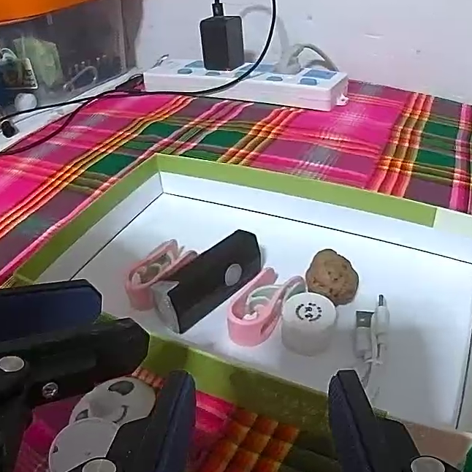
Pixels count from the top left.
Q: With x increasing rightward in the image, would sorting the list [the white cap at column 307, row 316, the pink clip at column 169, row 253] by descending x leave it unchanged?
A: Yes.
Q: If the pink clip at column 169, row 253 stays put and the white cap at column 307, row 316 is nudged sideways toward it, is the white cap at column 307, row 316 nudged right or left?
A: Left.
